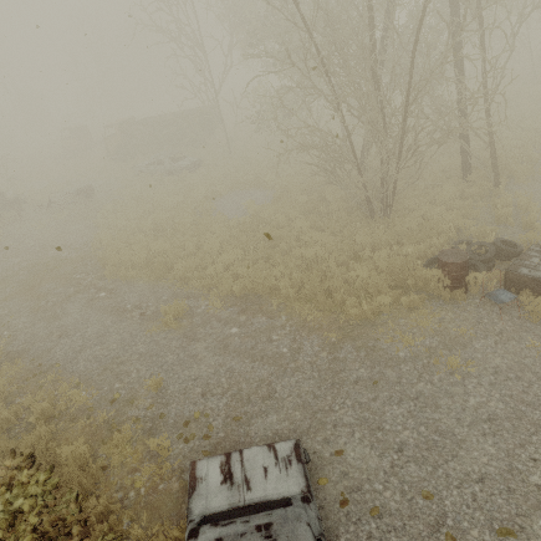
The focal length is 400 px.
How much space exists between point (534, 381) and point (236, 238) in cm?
864

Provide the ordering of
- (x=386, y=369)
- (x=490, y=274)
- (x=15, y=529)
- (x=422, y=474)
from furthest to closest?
(x=490, y=274)
(x=386, y=369)
(x=422, y=474)
(x=15, y=529)

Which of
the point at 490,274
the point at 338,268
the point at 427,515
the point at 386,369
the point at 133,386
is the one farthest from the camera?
the point at 338,268

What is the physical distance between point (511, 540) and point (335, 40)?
33.2 feet

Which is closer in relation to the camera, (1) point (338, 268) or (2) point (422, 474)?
(2) point (422, 474)

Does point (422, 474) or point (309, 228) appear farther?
point (309, 228)

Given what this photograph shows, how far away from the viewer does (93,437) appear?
7.43 m

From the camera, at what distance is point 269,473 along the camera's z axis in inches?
214

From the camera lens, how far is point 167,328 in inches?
389

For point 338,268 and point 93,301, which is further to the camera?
point 93,301

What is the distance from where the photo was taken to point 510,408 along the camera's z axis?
651cm

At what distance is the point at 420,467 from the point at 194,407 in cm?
390

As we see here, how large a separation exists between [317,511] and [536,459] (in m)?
3.06

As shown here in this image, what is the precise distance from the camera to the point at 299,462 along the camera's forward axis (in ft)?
18.2

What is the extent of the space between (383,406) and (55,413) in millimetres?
6244

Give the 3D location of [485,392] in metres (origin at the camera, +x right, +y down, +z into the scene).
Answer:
(3.35, 1.88, 6.81)

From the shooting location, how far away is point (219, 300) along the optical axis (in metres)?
10.5

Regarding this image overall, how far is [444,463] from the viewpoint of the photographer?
5955 mm

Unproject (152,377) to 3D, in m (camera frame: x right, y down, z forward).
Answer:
(-2.55, 2.25, 8.52)

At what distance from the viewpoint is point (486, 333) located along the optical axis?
7.85 metres

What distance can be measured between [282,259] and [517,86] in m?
21.3

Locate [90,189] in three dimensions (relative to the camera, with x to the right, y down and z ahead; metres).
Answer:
(-10.64, -4.77, 22.20)

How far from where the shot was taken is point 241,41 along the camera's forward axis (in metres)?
17.9
